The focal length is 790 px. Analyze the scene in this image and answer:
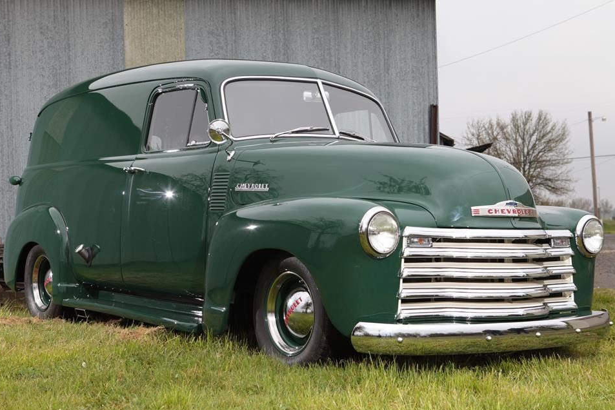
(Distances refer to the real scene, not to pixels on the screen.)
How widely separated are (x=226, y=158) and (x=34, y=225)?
2925 millimetres

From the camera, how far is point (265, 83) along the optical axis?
19.7 ft

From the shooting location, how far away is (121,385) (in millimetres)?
4291

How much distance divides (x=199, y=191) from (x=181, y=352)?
121 cm

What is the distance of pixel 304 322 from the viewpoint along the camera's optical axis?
186 inches

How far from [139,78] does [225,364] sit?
299 centimetres

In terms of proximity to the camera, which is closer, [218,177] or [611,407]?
[611,407]

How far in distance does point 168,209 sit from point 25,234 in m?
2.51

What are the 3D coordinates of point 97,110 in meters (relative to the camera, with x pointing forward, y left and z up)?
(7.21, 1.92, 0.86)

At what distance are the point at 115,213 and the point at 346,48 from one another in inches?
264

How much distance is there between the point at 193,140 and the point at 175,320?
1362mm

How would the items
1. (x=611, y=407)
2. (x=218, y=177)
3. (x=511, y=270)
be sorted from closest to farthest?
(x=611, y=407) < (x=511, y=270) < (x=218, y=177)

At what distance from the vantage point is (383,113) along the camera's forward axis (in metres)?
6.86

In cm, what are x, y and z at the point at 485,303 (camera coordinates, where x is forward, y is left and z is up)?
(450, -101, -56)

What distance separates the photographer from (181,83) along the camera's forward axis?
20.4 ft

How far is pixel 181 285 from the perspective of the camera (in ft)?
19.0

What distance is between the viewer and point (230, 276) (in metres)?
5.10

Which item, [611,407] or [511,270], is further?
[511,270]

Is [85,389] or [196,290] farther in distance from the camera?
[196,290]

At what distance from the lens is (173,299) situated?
6070 millimetres

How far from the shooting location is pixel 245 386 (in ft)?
14.0

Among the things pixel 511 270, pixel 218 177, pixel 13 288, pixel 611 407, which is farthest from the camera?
pixel 13 288

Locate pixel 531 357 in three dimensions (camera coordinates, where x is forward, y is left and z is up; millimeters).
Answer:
(5019, -1418, -967)
